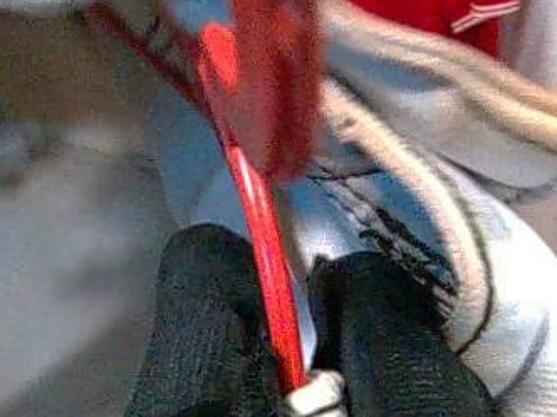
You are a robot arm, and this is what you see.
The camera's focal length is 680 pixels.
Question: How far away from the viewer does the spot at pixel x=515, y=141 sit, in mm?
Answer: Maybe 86 mm.

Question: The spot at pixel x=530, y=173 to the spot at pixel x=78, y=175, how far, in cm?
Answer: They're about 9.7 cm apart.

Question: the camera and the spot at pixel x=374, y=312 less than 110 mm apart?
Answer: yes

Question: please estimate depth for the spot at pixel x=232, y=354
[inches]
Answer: Close to 2.7 in.

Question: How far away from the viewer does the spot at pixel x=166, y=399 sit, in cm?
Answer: I'd estimate 6.2 cm.

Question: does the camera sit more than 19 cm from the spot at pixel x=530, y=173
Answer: no

